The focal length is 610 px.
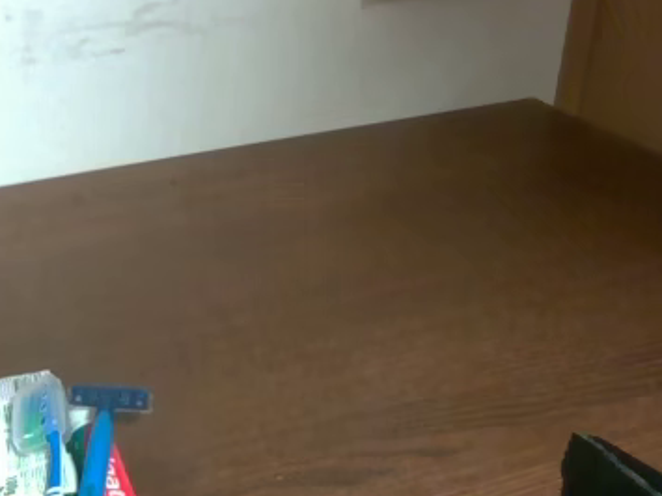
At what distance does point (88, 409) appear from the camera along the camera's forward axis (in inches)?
11.31

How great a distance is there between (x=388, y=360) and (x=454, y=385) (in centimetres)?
3.9

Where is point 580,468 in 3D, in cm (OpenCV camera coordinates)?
(3.6, 3.3, 9.5)

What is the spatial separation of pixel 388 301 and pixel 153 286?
0.542 feet

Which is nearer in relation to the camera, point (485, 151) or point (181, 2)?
point (181, 2)

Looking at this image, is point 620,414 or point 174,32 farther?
point 174,32

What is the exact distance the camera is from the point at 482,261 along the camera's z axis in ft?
1.507

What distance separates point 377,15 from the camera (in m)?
0.630

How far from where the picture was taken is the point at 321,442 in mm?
311

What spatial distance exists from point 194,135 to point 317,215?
0.605ft

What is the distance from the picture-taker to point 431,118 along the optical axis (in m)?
0.706

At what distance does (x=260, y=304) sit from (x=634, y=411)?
22.1 centimetres

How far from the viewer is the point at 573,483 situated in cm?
9.7

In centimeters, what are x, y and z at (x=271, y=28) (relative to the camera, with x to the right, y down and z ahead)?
(-5.9, -21.4, 58.9)

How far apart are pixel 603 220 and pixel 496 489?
0.290 meters

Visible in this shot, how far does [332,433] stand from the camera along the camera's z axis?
0.316 m

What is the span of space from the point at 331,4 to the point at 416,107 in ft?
0.531

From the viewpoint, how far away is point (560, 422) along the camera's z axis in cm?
33.1

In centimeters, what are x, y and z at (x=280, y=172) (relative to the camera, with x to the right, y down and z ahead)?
(-5.0, -7.3, 58.5)

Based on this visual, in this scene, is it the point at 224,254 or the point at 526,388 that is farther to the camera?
the point at 224,254

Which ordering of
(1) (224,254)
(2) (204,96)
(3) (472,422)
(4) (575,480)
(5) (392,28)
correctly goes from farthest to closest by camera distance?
(5) (392,28)
(2) (204,96)
(1) (224,254)
(3) (472,422)
(4) (575,480)

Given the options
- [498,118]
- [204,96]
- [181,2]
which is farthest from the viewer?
[498,118]

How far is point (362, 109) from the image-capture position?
0.678 metres
